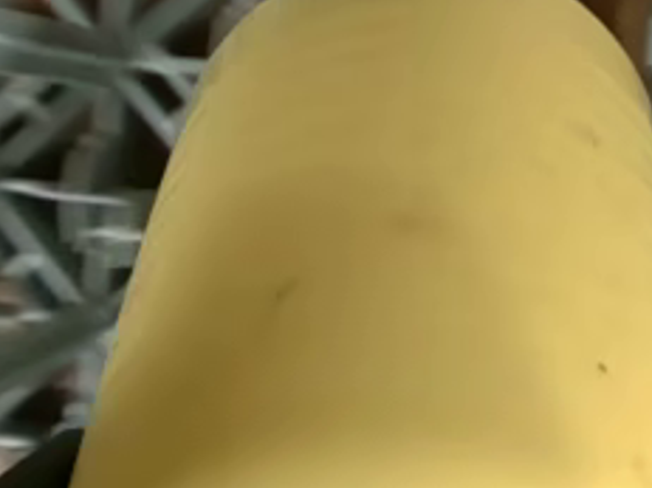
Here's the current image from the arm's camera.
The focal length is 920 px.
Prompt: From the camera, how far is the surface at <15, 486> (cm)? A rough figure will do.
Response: 8 cm

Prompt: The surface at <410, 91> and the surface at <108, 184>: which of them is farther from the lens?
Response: the surface at <108, 184>

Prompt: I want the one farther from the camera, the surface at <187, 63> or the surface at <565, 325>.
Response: the surface at <187, 63>

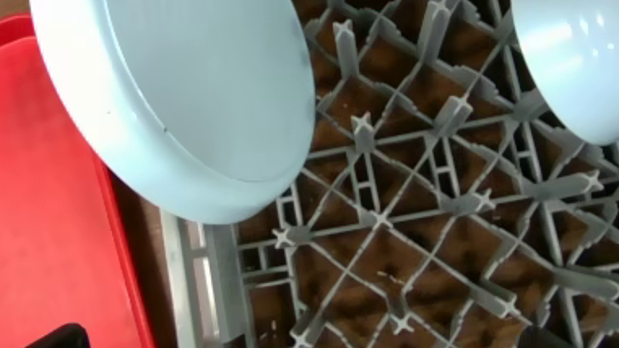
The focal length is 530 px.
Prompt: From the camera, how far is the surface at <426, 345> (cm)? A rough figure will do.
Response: 35 cm

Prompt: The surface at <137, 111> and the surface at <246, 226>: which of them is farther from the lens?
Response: the surface at <246, 226>

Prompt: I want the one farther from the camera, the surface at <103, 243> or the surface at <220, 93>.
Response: the surface at <103, 243>

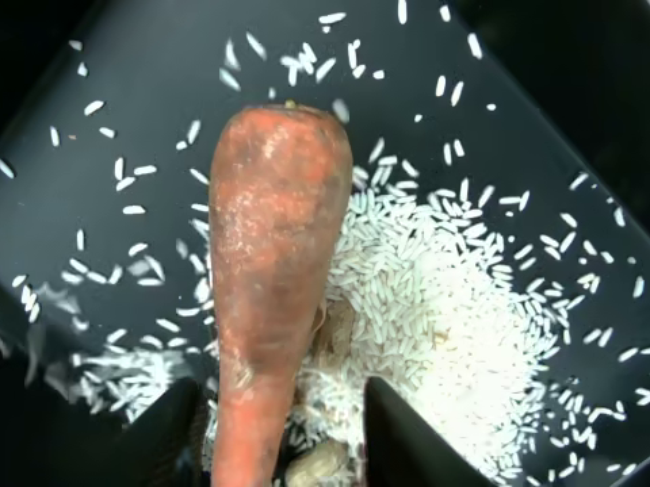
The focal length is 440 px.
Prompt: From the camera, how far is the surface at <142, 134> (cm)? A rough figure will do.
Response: 12 cm

